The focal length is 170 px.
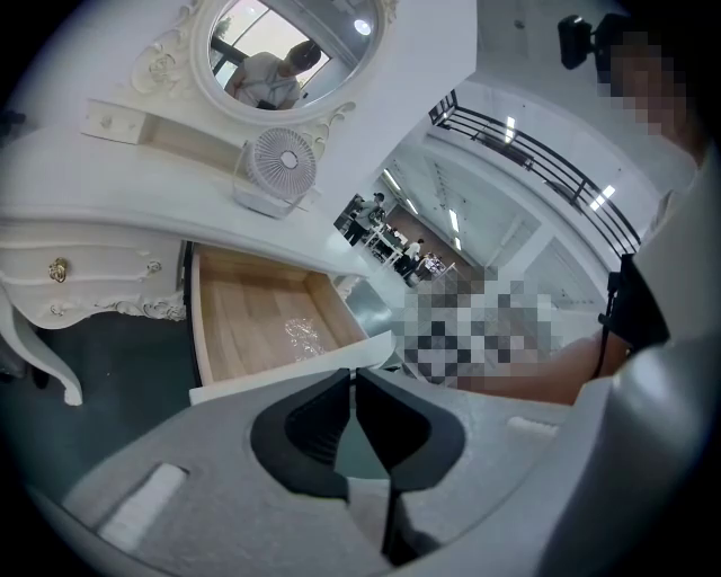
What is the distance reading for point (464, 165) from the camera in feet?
6.890

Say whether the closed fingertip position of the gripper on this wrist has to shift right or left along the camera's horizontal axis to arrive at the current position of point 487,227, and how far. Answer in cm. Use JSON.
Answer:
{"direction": "right", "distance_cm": 288.7}

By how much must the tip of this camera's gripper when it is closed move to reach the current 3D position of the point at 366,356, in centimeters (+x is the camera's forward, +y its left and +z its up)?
(17.8, -0.6, -7.0)

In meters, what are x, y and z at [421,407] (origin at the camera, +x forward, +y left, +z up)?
(0.060, -0.026, -0.051)

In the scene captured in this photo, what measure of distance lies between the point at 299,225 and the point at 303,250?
0.419 ft

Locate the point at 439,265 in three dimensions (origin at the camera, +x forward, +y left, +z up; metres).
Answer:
(4.532, -2.288, 0.607)

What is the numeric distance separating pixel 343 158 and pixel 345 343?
698mm

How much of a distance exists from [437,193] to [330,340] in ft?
14.493

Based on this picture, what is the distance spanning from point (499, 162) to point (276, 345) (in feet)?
10.925

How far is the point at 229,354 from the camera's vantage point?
0.220 metres

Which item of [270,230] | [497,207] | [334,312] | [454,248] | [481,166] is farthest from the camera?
[454,248]

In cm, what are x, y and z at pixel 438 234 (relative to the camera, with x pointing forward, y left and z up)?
(439.5, -222.7, 145.1)

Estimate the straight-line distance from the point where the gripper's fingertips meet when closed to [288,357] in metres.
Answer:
0.245

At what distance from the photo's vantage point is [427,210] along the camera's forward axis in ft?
14.226

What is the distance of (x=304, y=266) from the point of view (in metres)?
0.342

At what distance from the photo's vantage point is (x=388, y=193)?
4.315m

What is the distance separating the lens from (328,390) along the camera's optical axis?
78 mm

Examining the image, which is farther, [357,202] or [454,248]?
[454,248]

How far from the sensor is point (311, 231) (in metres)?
0.448

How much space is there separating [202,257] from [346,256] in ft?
1.173

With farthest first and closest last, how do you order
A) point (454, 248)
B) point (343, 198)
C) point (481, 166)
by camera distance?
point (454, 248) > point (481, 166) > point (343, 198)

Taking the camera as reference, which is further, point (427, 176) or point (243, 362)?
point (427, 176)

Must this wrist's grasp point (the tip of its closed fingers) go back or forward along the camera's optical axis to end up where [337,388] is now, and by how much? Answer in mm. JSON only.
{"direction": "back", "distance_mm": 24}

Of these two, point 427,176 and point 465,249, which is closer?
point 427,176

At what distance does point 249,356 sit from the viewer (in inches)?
9.56

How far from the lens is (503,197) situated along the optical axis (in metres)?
1.979

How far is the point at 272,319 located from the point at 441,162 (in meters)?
3.593
